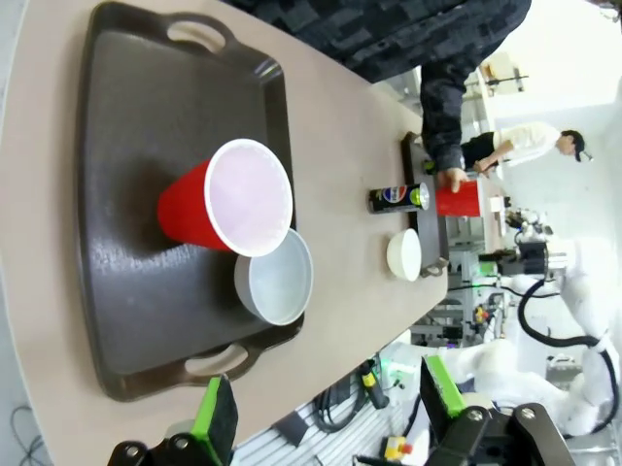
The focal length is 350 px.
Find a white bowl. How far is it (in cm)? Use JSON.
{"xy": [404, 247], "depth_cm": 75.6}
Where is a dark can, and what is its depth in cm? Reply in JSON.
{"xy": [406, 198], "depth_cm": 65.7}
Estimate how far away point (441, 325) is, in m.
2.87
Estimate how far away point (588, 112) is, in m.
2.88
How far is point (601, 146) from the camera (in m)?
3.06
